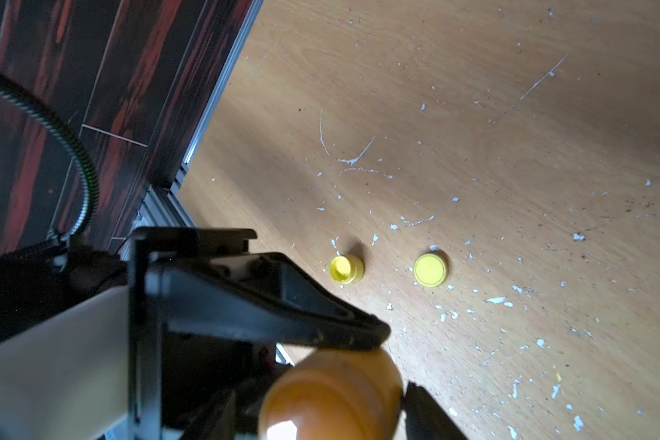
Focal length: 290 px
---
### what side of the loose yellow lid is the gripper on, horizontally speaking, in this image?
left

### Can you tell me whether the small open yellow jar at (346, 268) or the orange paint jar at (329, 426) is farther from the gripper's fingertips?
small open yellow jar

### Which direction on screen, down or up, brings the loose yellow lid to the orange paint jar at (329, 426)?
down

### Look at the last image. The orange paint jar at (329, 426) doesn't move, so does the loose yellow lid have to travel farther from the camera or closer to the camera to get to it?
closer

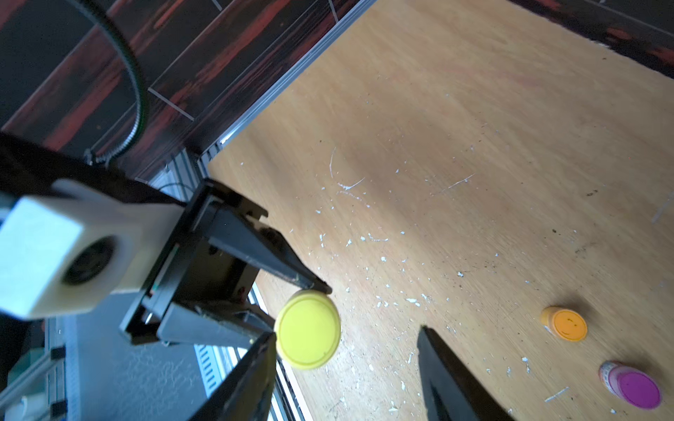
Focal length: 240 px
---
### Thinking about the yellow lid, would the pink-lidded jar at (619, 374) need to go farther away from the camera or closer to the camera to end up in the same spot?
closer

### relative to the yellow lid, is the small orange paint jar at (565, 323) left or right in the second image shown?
right

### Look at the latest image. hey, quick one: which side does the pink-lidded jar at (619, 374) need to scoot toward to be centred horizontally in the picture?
left

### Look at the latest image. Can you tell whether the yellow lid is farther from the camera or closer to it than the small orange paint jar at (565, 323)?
closer

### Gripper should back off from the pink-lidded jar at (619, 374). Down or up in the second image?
up

